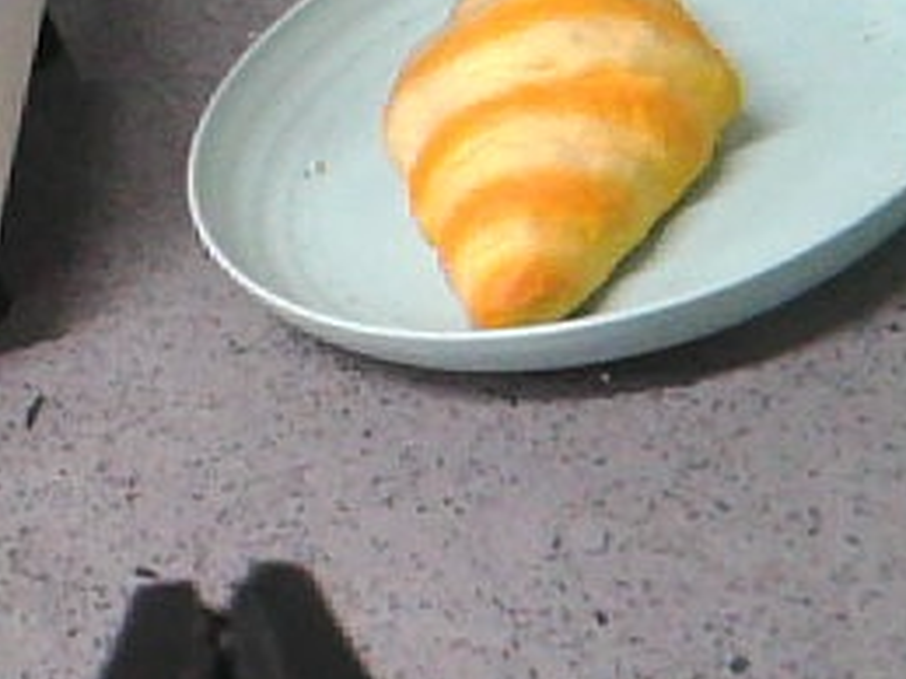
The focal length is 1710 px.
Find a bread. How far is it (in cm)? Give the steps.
Location: (564, 106)
Edge pixels: (441, 30), (654, 222)
Apparent size = √((654 − 441)² + (222 − 30)²) = 287 px
Real size ≈ 6.9 cm
Distance from the camera = focal length × real size ÷ apparent size = 1710 × 6.9 ÷ 287 = 41.1 cm
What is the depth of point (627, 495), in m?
0.337
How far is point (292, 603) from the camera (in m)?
0.107
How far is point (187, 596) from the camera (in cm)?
11.0
